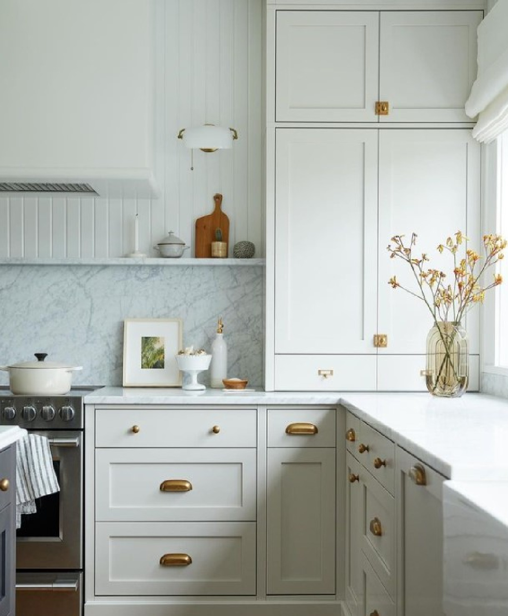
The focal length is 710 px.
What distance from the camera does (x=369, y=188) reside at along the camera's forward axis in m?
3.12

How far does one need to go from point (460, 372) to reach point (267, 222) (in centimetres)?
105

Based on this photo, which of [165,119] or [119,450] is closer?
[119,450]

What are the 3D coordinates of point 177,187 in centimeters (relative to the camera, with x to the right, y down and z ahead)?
(-38, -60, 351)

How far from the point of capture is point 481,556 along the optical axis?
1.19 m

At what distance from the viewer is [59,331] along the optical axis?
137 inches

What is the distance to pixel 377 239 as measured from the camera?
10.2 feet

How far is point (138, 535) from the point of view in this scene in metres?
2.88

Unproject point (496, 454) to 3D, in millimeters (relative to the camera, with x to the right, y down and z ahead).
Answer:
(549, 332, 1601)

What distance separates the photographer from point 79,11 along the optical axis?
3.00 m

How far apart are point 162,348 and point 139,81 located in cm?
124

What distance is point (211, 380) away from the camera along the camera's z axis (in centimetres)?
337

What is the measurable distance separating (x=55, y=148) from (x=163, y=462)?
139cm

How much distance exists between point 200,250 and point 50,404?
107 cm

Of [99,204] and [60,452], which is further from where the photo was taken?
[99,204]

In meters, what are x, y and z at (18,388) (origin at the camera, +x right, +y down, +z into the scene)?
(-0.99, 0.34, 2.96)

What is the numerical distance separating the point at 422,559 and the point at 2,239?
8.48 feet

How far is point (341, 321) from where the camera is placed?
312 cm

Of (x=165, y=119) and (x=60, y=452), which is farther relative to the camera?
(x=165, y=119)

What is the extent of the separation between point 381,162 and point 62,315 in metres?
1.69

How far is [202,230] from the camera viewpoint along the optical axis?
3473 mm
